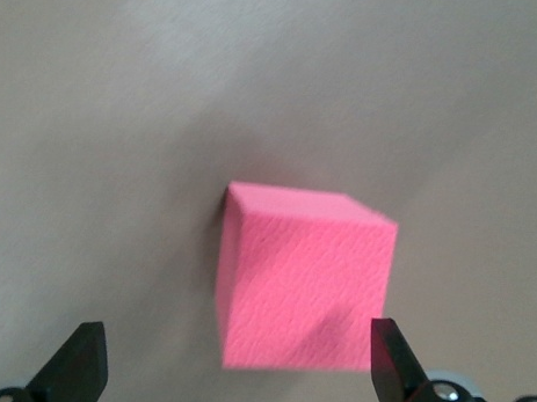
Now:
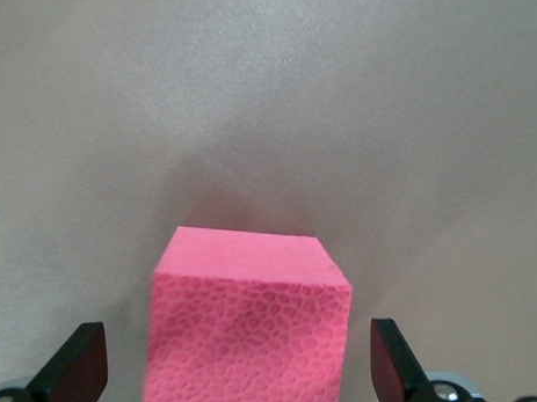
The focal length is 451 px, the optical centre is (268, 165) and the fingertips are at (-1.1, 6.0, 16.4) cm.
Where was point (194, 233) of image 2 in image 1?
[248, 187]
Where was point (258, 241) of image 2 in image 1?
[303, 195]
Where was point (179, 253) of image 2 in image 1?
[247, 200]
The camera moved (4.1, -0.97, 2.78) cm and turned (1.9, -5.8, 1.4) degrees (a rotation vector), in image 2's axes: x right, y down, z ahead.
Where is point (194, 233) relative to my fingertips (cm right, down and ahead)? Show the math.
In image 1: (248, 187)
Lens distortion: small
Corrected for the turn = (248, 187) rotated by (-1.9, 5.8, -1.4) degrees = (294, 202)
Shift in x = 294 - 194 = 100 px
Pixels from centre = 294 - 268 = 26 px
Depth = (focal length × move right - pixels from centre × move ahead) / shift = (451 × 4.1 - 26 × 2.78) / 100 = (1849.1 - 72.28) / 100 = 1776.82 / 100 = 17.8 cm
Right of the camera = (x - centre x) × depth / focal length = (194 - 268) × 17.8 / 451 = -2.9 cm
Down from the camera = (y - centre y) × depth / focal length = (233 - 165) × 17.8 / 451 = 2.7 cm
Offset = (right, down, depth) - fingertips = (-2.9, 2.7, 17.8) - (-1.1, 6.0, 16.4) = (-1.8, -3.3, 1.4) cm
Between the fingers? no
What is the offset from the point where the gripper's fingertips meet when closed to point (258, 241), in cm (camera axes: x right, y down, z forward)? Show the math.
In image 1: (303, 195)
Lens distortion: small
Corrected for the turn = (303, 195) rotated by (-1.9, 5.8, -1.4) degrees = (351, 209)
Shift in x = 351 - 258 = 93 px
Pixels from centre = 351 - 268 = 83 px
Depth = (focal length × move right - pixels from centre × move ahead) / shift = (451 × 4.1 - 83 × 2.78) / 93 = (1849.1 - 230.74) / 93 = 1618.36 / 93 = 17.4 cm
Right of the camera = (x - centre x) × depth / focal length = (258 - 268) × 17.4 / 451 = -0.4 cm
Down from the camera = (y - centre y) × depth / focal length = (241 - 165) × 17.4 / 451 = 2.9 cm
Offset = (right, down, depth) - fingertips = (-0.4, 2.9, 17.4) - (-1.1, 6.0, 16.4) = (0.7, -3.1, 1.0) cm
Between the fingers? no
